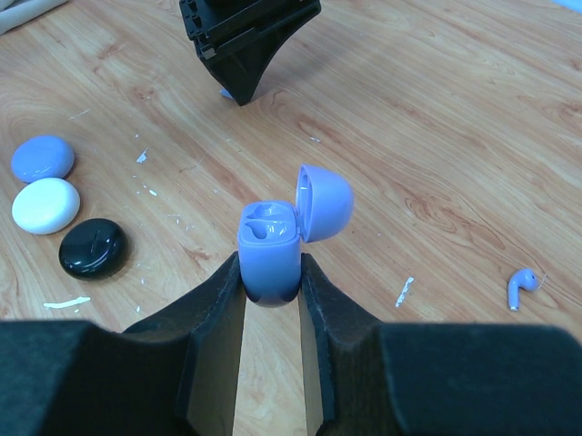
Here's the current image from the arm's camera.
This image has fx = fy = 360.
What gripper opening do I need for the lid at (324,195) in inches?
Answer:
0.8 inches.
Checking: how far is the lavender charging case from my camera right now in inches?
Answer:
4.6 inches.
